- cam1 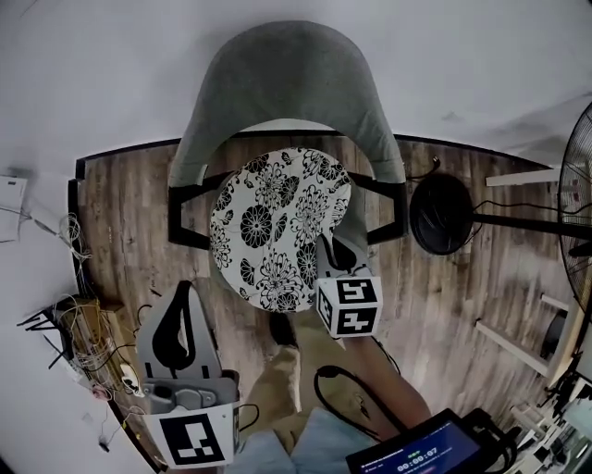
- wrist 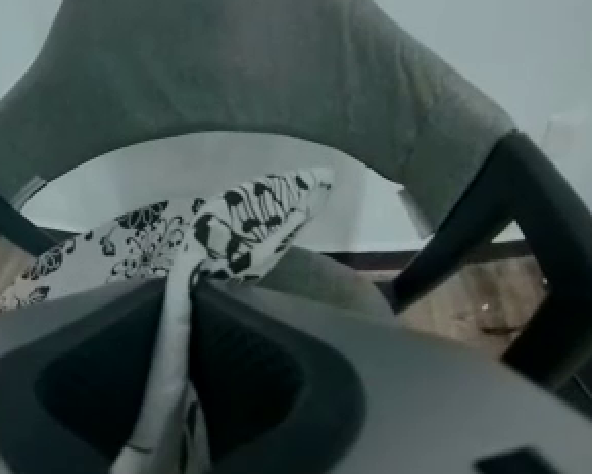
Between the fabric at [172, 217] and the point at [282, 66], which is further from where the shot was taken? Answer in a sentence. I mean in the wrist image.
That's the fabric at [172, 217].

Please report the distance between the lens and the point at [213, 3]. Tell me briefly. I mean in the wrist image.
Close to 250 mm.

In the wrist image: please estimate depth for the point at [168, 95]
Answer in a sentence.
The camera is 311 mm from the point at [168, 95].

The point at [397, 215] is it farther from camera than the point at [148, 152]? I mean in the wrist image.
Yes

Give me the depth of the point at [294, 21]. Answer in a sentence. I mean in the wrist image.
It's 253 mm away.

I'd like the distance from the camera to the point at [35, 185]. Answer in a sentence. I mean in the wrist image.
It's roughly 280 mm from the lens.

